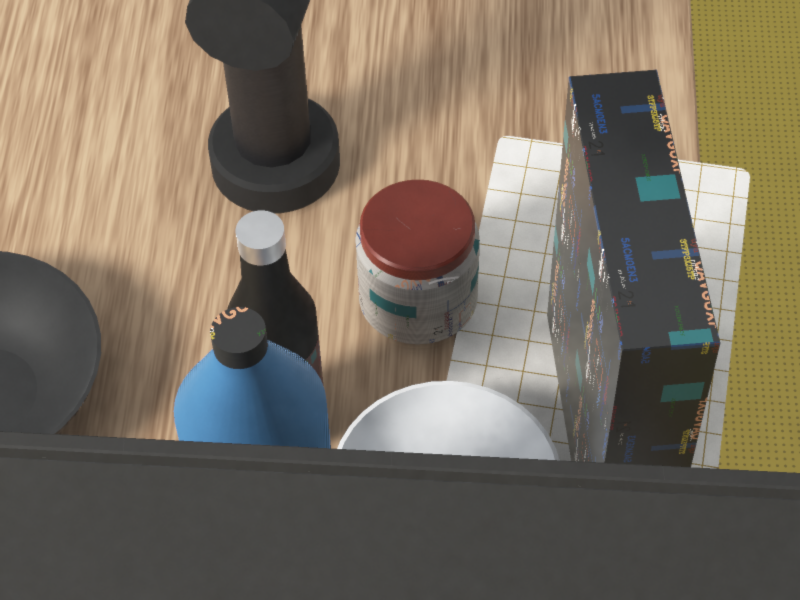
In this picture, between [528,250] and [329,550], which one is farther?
[528,250]

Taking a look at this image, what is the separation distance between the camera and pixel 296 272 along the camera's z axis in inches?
53.67

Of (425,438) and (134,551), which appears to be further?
(425,438)

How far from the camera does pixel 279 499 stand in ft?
2.50

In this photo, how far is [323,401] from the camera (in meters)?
1.02

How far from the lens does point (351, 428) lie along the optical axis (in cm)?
123.1

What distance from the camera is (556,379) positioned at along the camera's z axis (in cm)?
130.3

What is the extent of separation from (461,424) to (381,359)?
9.1 centimetres

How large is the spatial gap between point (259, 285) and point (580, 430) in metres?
0.25

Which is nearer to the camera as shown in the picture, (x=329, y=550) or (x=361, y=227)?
(x=329, y=550)

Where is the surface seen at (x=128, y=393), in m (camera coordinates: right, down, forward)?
(-0.199, 0.069, 1.303)

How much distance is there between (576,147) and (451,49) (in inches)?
16.01

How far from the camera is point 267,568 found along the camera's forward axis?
2.676 feet

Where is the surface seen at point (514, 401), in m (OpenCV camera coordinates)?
(0.080, 0.071, 1.242)

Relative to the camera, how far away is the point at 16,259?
4.301 ft

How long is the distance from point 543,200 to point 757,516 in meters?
0.68

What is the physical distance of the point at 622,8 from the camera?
4.981 feet
